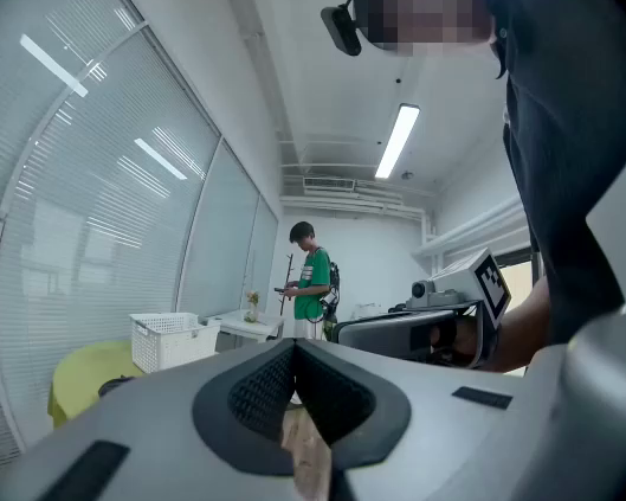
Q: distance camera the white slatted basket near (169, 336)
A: The distance from the camera to the white slatted basket near (169, 336) is 1.5 ft.
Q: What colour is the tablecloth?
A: Yellow-green
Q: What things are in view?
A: In view are two people, gripper jaws, a basket, tables, glass panels with blinds, a ceiling light and a device with a black-and-white marker.
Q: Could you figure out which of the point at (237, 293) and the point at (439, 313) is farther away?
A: Measured from the camera, the farther of the point at (237, 293) and the point at (439, 313) is the point at (237, 293).
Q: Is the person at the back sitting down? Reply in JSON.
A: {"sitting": false, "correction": "The person at the back is standing."}
